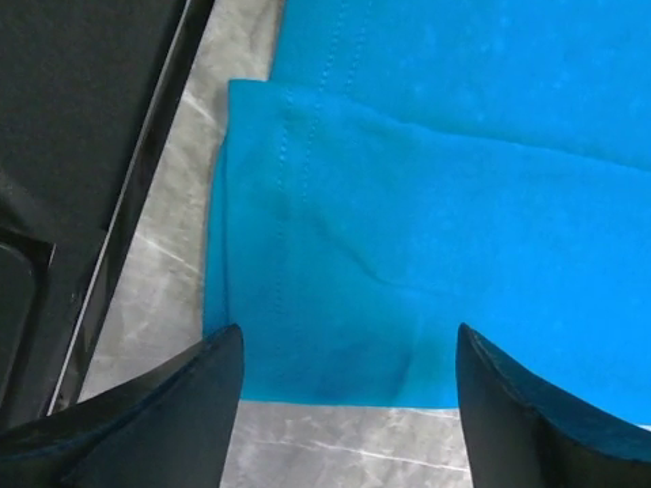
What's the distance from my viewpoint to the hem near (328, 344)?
17.3 cm
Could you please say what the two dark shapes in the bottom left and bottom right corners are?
The gripper's fingers
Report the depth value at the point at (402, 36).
14.3 cm
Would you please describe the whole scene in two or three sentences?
A piece of bright blue fabric with lines of stitching lies folded on a grey, marble-patterned surface. A black object with a shiny edge runs along the left side. Two dark gripper fingers reach in from the bottom of the picture.
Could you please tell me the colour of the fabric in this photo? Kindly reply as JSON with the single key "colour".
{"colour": "blue"}
